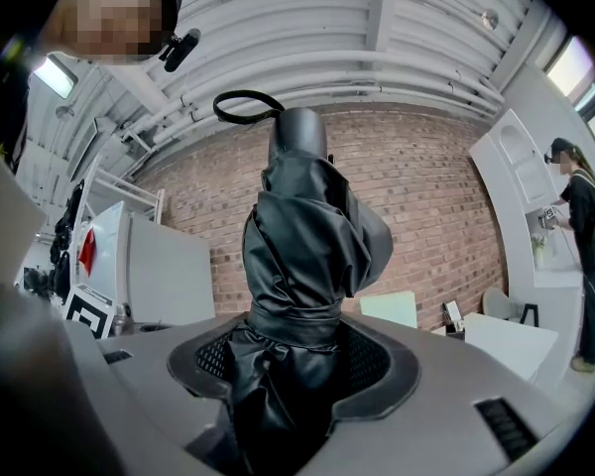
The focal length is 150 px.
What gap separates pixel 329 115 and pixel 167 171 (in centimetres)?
154.6

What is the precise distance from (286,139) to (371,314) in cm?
76.5

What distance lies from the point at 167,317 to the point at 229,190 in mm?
819

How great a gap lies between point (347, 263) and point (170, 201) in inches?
58.03

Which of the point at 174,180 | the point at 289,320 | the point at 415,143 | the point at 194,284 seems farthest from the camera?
the point at 174,180

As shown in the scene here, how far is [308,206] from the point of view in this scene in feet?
0.263

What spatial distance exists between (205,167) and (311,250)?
1334mm

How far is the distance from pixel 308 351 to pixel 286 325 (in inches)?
0.87

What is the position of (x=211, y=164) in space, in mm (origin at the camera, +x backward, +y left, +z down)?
(-1029, 676, -583)

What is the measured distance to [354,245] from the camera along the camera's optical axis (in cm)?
8.5

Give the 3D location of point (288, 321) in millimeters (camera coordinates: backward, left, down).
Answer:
(-79, 5, 48)

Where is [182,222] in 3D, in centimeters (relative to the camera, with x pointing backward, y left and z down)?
(-96.3, 84.9, -11.4)

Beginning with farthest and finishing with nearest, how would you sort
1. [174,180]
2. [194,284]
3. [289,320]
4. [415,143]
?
[174,180], [415,143], [194,284], [289,320]

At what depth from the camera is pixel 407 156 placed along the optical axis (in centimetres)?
86.1

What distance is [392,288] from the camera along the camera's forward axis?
2.400 feet

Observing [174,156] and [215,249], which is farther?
[174,156]

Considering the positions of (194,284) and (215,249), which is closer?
(194,284)

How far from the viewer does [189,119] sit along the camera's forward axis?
858mm

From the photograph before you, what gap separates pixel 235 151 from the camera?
102.2cm

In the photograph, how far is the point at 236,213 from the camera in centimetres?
91.7

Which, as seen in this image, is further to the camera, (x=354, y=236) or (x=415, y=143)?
(x=415, y=143)

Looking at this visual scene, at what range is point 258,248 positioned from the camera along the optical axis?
8.8 centimetres

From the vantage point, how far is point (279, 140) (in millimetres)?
96
